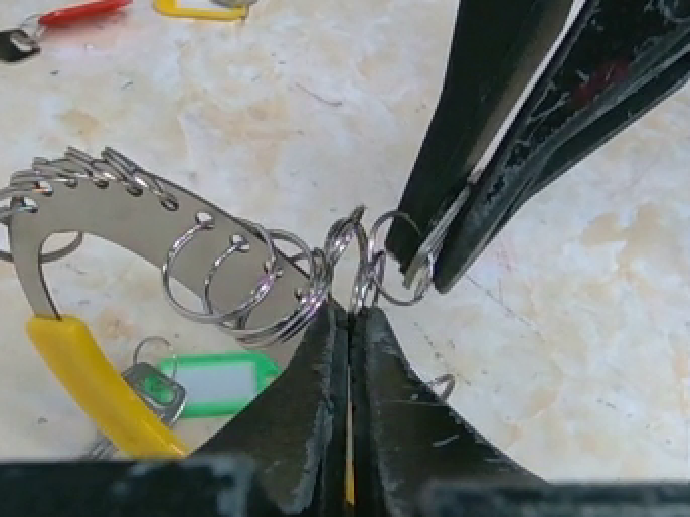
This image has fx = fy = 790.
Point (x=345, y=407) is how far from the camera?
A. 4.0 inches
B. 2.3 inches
A.

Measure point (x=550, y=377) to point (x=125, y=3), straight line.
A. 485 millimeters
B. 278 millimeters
B.

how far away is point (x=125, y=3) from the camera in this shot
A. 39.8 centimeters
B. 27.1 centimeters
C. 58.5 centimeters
A.

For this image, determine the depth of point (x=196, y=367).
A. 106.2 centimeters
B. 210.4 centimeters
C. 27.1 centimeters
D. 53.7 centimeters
C.

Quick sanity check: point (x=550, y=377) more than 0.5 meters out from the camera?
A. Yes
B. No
B.

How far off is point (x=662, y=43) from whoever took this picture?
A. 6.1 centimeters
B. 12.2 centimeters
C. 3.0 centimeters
B.

